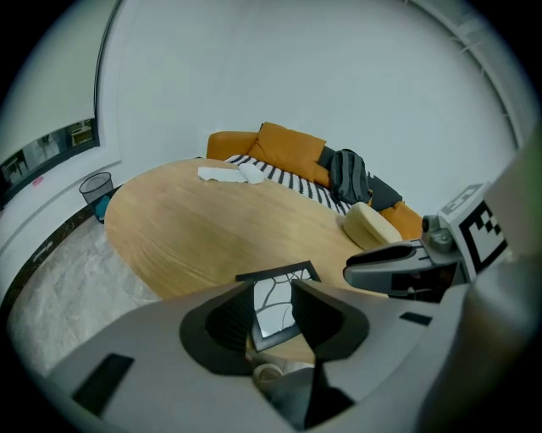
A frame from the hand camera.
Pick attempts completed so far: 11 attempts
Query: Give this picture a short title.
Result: Gripper over a wooden table
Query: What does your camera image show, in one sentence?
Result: It shows a light wooden table with a few objects on it, seen past dark gripper fingers, with an orange sofa against a white wall behind.
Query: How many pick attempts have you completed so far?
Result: I have completed 11 pick attempts so far.
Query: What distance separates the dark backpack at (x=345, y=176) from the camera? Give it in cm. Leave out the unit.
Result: 82.1
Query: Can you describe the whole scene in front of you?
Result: A wooden table with a rounded edge fills the middle of the view, with white paper or cloth, a thick pale yellow round object and a dark-framed item with a cracked-looking white pattern on it. Behind it is an orange sofa with a striped cover and a dark backpack, against a plain white wall. A waste bin stands on the floor to the left, and gripper parts show in the foreground, with another gripper-like device bearing a black-and-white marker on the right.
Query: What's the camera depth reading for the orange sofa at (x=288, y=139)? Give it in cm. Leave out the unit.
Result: 84.6
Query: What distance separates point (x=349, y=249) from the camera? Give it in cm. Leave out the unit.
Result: 33.7
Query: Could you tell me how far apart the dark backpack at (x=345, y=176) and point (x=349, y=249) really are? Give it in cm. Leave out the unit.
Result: 69.3
